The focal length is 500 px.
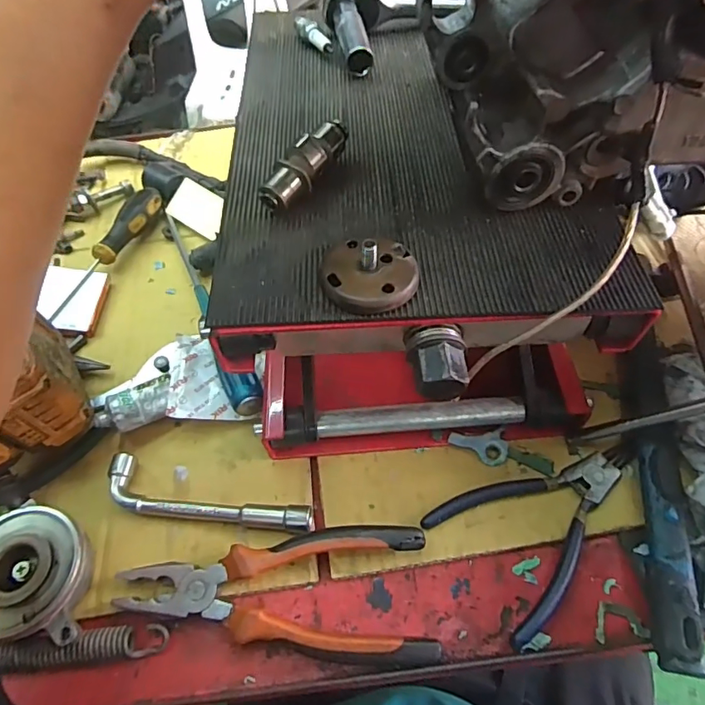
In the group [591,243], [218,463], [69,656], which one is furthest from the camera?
[218,463]

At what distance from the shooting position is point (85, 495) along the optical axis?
0.37 meters

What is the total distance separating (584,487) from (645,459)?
43mm

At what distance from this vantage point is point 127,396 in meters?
0.37

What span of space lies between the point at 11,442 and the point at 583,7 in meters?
0.43

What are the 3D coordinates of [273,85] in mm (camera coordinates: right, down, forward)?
(-59, -200, 371)

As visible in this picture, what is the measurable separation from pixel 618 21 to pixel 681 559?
11.67 inches

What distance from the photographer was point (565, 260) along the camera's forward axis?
26.4 cm

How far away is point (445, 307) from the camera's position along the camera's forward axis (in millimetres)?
247

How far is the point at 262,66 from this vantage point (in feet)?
1.27

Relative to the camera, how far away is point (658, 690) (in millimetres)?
866

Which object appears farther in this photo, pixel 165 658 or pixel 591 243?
pixel 165 658

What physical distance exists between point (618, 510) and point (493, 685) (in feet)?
1.04

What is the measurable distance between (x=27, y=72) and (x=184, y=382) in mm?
255

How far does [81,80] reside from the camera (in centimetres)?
17.2

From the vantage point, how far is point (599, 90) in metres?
0.24

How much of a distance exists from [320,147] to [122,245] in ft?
0.96

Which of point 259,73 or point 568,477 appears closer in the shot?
point 568,477

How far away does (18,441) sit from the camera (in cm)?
33.4

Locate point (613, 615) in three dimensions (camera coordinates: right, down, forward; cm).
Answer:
(16.2, 16.4, 30.9)

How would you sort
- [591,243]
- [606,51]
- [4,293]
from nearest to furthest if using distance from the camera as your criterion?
1. [4,293]
2. [606,51]
3. [591,243]

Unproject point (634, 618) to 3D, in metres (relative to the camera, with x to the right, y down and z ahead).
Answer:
(0.173, 0.164, 0.305)

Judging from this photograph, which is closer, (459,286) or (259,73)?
(459,286)
